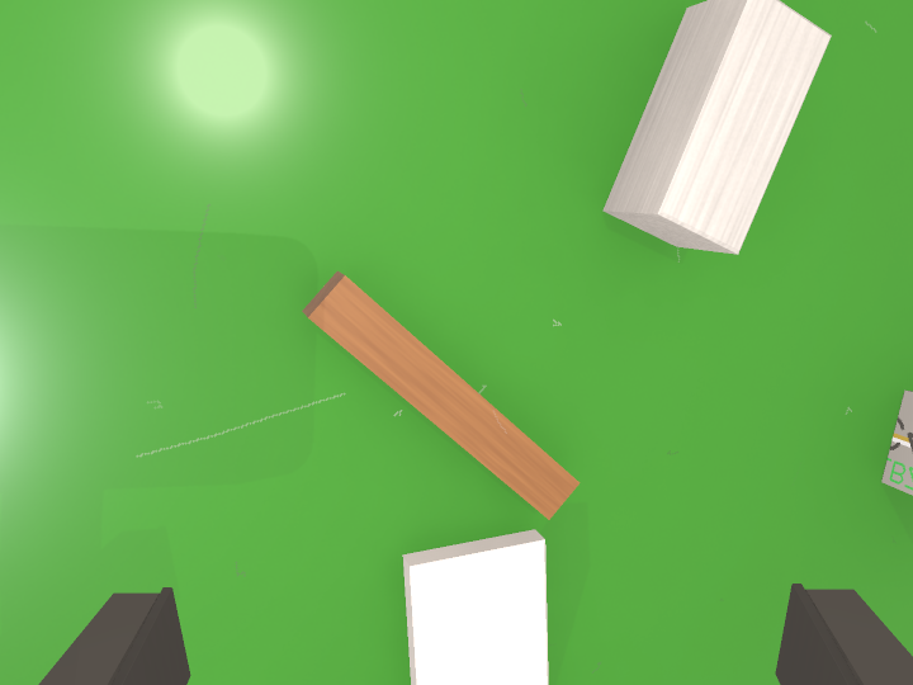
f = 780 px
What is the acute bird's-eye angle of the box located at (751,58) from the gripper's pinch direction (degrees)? 66°
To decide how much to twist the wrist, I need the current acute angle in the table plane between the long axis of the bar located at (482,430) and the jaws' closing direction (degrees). 44°
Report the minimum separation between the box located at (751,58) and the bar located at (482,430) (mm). 53 mm
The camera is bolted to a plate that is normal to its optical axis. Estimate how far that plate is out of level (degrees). 21°
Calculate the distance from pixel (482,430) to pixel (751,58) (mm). 99 mm
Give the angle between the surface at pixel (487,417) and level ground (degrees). 0°
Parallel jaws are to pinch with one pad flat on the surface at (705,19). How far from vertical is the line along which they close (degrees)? 90°
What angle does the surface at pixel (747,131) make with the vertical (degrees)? 90°
